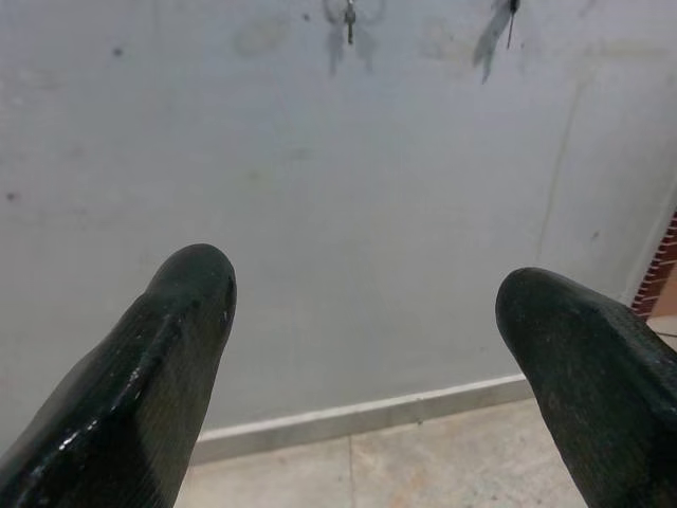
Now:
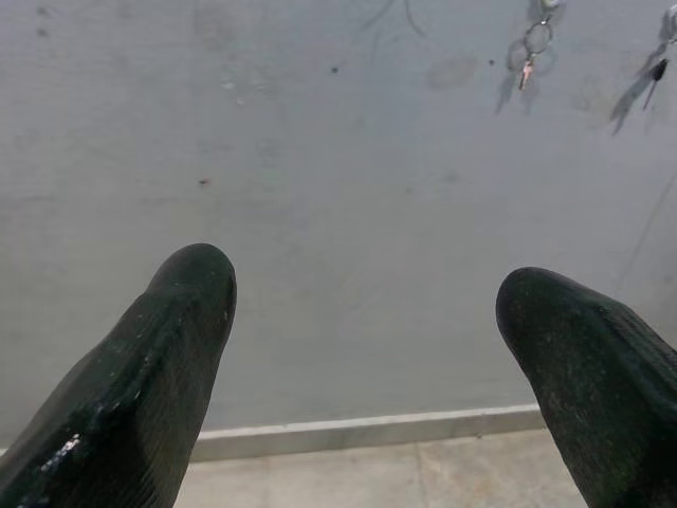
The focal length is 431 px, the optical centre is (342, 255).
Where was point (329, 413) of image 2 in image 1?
[245, 416]
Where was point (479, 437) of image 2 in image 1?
[420, 423]
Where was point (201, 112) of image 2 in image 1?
out of view
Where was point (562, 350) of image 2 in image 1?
on the gripper
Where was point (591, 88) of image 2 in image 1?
[440, 31]
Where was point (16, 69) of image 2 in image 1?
out of view
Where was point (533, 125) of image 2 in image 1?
[381, 83]
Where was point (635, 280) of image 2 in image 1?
[558, 239]
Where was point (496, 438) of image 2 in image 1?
[439, 422]
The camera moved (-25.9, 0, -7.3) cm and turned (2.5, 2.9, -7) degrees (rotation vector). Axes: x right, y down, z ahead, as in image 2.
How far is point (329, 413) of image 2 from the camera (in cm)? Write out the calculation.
Match in image 1: (245, 416)
Lens distortion: small
Corrected for the turn = (245, 416) rotated by (-2.5, -2.9, 7) degrees = (199, 425)
Shift in x = 199 - 329 = -130 px
Pixels from centre = 199 - 342 = -143 px
Depth = (focal length * move right - pixels from centre * move ahead) / shift = (431 * (-25.9) - (-143) * (-7.3)) / (-130) = (-11162.9 - 1043.9) / (-130) = -12206.8 / (-130) = 93.9 cm
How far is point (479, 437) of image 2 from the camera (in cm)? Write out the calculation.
Match in image 1: (420, 423)
Lens distortion: small
Corrected for the turn = (420, 423) rotated by (-2.5, -2.9, 7) degrees = (377, 451)
Shift in x = 377 - 479 = -102 px
Pixels from centre = 377 - 342 = 35 px
Depth = (focal length * move right - pixels from centre * move ahead) / shift = (431 * (-25.9) - 35 * (-7.3)) / (-102) = (-11162.9 - (-255.5)) / (-102) = -10907.4 / (-102) = 106.9 cm
